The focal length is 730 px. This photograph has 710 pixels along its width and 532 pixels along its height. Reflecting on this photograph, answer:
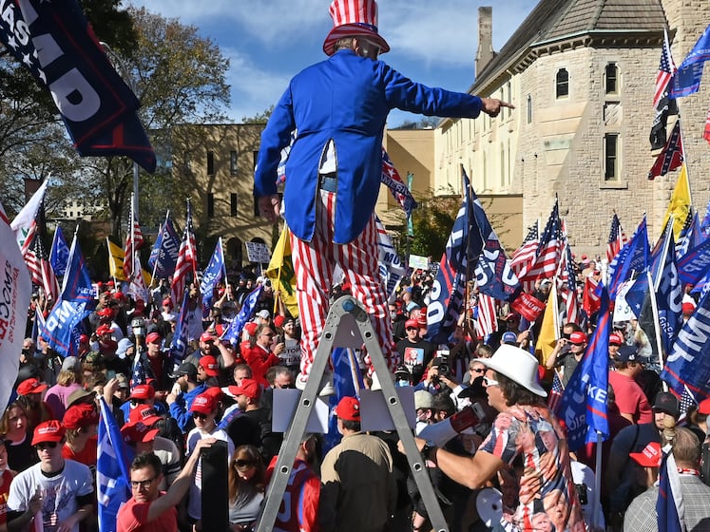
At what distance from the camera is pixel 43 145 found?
3443 centimetres

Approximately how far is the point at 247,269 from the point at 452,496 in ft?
126

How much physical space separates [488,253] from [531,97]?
81.9ft

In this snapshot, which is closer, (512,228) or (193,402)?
(193,402)

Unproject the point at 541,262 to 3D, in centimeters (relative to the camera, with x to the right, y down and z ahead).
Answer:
(324, -7, 1297)

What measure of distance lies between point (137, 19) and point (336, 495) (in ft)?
127

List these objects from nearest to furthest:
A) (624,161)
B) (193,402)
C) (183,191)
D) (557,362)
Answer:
(193,402) < (557,362) < (624,161) < (183,191)

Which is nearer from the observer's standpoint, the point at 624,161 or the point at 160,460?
the point at 160,460

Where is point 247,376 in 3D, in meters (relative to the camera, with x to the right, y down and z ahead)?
(-1.13, 1.15, 7.63)

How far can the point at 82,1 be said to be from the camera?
702 inches

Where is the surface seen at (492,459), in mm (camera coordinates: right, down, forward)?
(640, 904, 3486)

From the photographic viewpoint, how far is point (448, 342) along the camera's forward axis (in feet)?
38.6

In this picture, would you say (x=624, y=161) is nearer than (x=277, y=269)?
No

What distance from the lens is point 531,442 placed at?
11.7ft

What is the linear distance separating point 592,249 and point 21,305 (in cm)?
3193

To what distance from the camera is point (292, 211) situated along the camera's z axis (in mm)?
4075

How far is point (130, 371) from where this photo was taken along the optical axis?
10.2 m

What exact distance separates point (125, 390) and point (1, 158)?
30181 mm

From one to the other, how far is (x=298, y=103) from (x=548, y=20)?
125 ft

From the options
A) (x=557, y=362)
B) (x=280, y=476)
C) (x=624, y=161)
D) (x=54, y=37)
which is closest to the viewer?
(x=280, y=476)

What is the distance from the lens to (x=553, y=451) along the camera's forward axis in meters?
3.63

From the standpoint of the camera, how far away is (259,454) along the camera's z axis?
15.4ft

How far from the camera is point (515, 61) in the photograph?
122 ft
